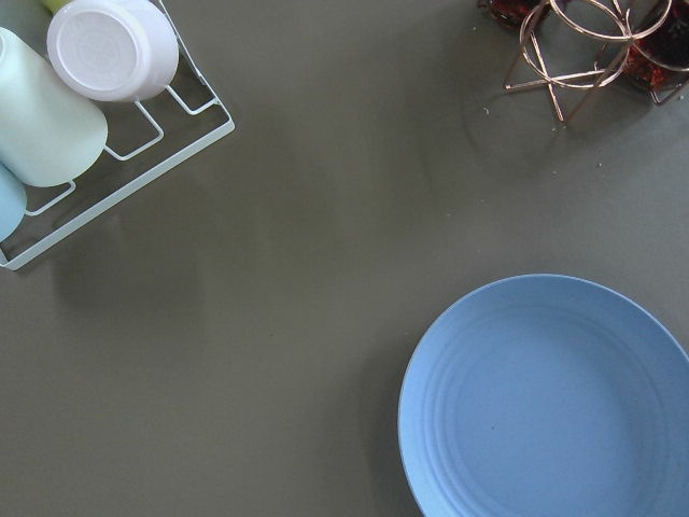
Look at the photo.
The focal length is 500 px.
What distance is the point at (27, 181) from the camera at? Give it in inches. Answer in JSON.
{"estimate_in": 13.9}
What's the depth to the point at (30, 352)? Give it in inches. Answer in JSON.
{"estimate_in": 16.1}
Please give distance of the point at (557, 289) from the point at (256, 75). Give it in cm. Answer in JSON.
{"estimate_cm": 32.4}
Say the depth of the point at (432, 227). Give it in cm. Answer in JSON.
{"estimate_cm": 42.6}
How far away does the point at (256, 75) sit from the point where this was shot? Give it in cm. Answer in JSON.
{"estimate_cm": 46.7}
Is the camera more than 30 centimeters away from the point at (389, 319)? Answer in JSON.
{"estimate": true}
